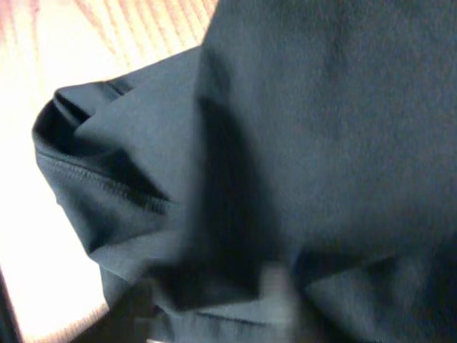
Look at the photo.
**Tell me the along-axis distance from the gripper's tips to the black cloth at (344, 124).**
Approx. 0.024m.

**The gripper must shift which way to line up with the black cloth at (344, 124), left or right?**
Right.

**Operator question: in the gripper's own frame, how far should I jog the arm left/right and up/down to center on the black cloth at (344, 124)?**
Right 0.041m, up 0.044m.

